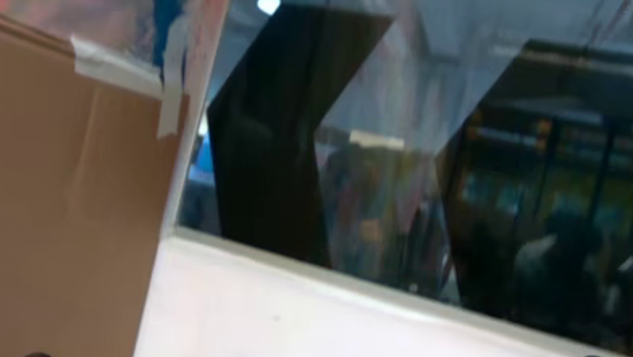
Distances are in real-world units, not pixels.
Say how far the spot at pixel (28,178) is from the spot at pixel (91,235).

about 154 millimeters

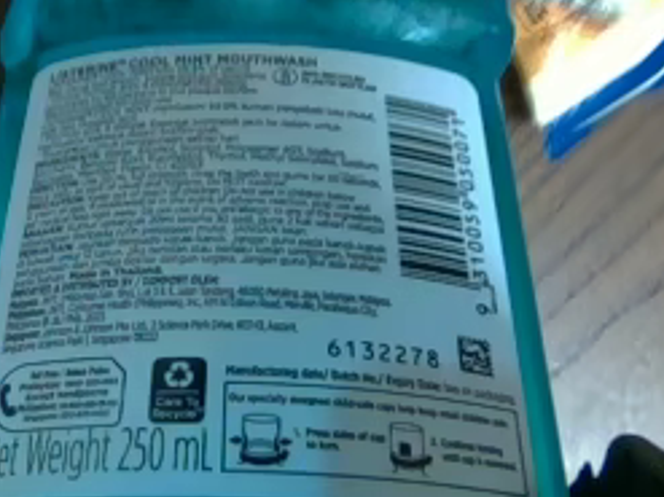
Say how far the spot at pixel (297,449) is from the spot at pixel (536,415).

about 27 millimeters

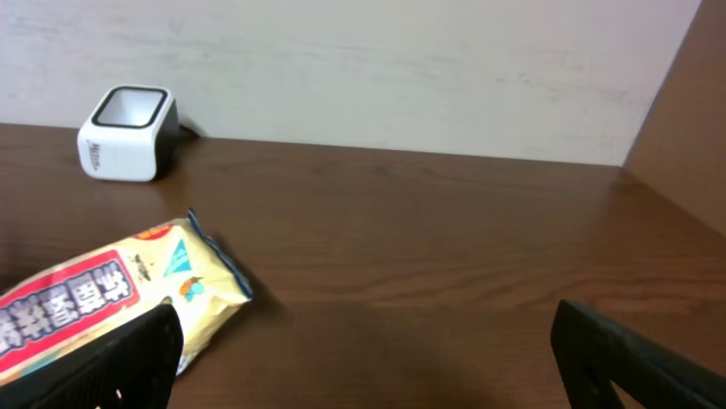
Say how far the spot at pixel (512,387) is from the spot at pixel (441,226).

about 208 millimeters

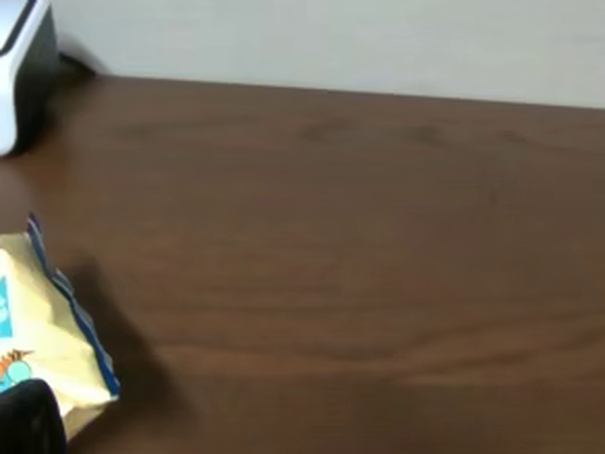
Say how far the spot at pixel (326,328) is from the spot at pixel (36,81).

about 303 millimeters

